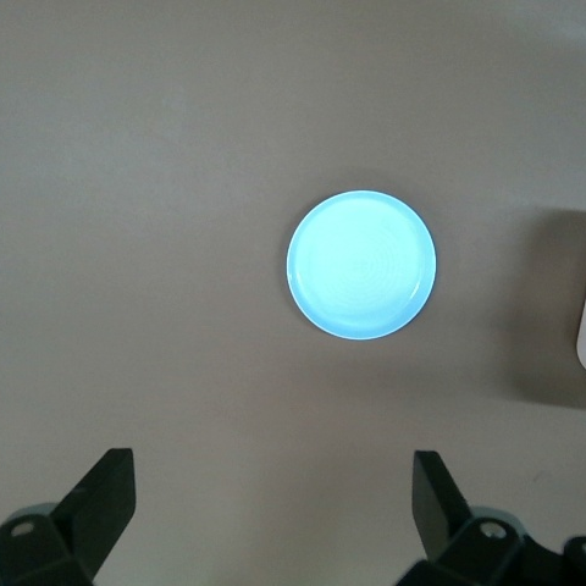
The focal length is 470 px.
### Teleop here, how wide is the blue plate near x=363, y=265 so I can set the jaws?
around 18.7 cm

